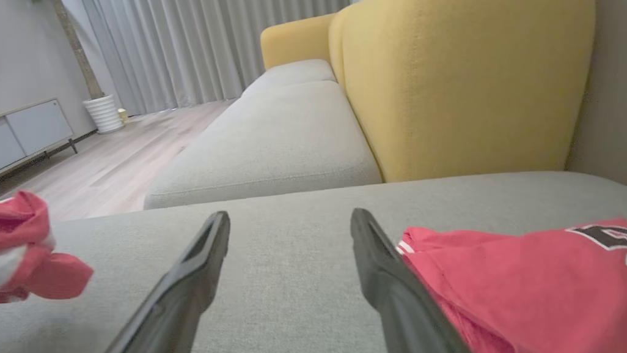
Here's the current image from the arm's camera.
Seen from the camera, the point at (x=511, y=148) lies at a depth of 55.4 cm.
Between the point at (x=81, y=341) and the point at (x=429, y=48), the distance is 59.2 cm.
The depth of the point at (x=429, y=48) is 49.9 cm.
How much farther the point at (x=48, y=114) is than the point at (x=437, y=333) from the camera: 221.8 cm.
Looking through the camera, the point at (x=81, y=341) is about 25.5 cm away.
In this image, the depth of the point at (x=320, y=135) is roughly 77.8 cm.
From where the picture was taken, the point at (x=99, y=57) is about 350.3 cm away.
distance from the point at (x=99, y=57) to the point at (x=320, y=135) is roughly 402.5 cm
